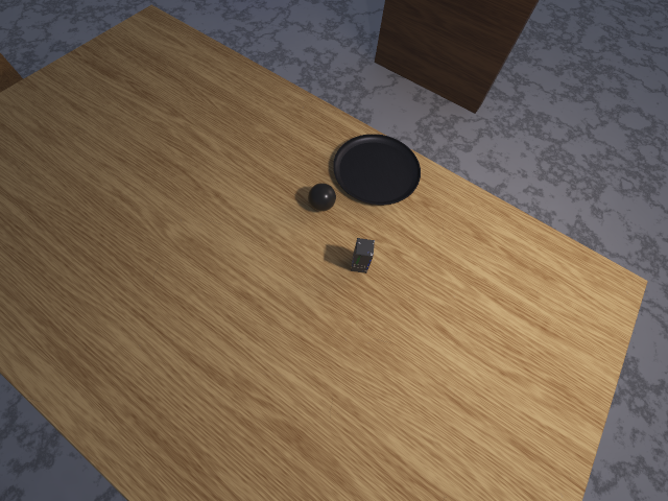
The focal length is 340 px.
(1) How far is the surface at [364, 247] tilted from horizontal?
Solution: 0°
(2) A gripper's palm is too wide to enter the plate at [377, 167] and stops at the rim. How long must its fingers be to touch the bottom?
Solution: 0.8 centimetres
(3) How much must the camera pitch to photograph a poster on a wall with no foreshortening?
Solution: 65°
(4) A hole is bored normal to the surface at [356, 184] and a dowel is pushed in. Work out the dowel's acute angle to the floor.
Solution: 90°
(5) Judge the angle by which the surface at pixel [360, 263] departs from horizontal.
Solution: 90°
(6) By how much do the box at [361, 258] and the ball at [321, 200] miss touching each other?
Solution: 7.3 centimetres
